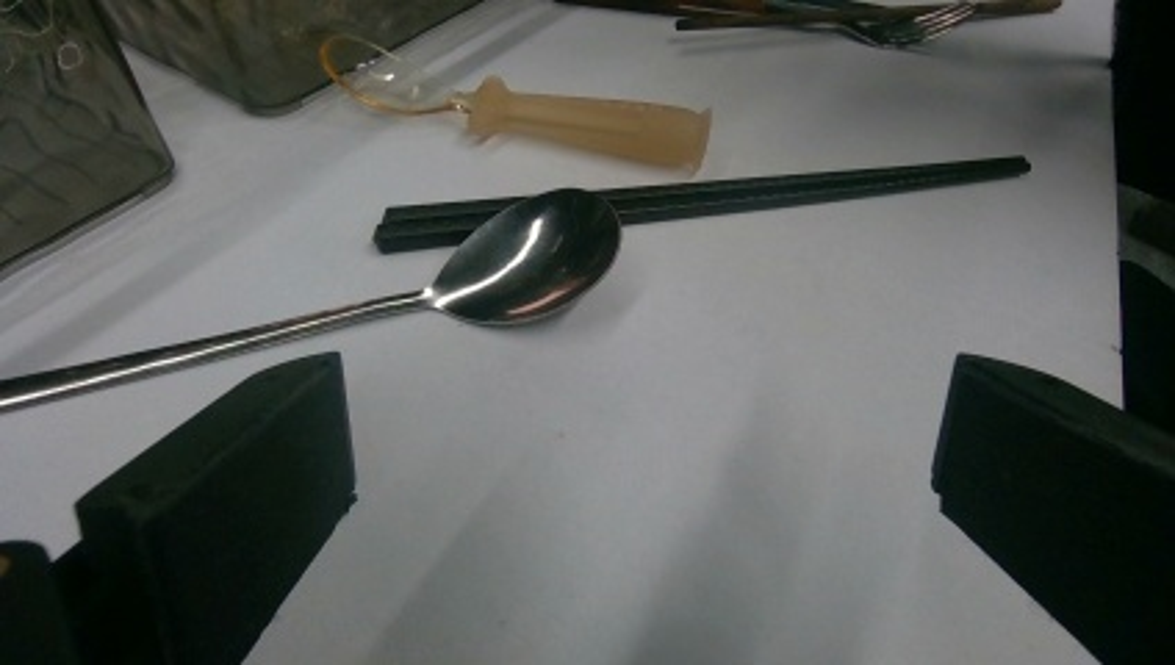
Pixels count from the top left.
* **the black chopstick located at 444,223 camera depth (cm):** 17
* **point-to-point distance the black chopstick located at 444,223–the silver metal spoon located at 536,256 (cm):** 3
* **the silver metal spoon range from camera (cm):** 15
